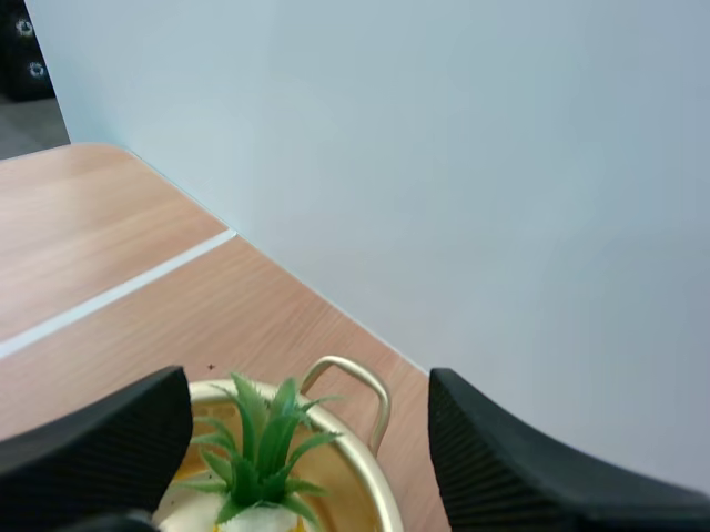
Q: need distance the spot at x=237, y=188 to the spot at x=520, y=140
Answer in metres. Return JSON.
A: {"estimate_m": 0.261}
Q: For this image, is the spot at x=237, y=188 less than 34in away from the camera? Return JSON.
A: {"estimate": true}
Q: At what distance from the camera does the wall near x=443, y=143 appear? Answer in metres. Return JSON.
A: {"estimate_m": 0.248}
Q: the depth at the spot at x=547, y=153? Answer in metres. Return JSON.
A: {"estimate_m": 0.216}
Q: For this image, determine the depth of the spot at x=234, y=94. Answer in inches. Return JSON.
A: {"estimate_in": 13.2}
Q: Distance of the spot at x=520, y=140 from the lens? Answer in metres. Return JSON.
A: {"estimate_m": 0.220}
